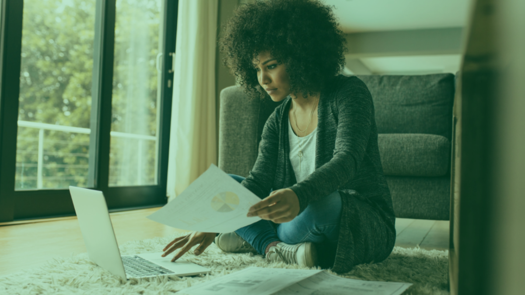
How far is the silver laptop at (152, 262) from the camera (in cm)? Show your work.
Opposite edges: (69, 187), (192, 275)
Actual span ≈ 32.8 cm
Span in pixels = √((192 - 69)² + (275 - 187)²) = 151 px
Focal length ≈ 400 px
Distance from the camera = focal length · actual span / span in pixels = 400 · 32.8 / 151 = 86.9 cm
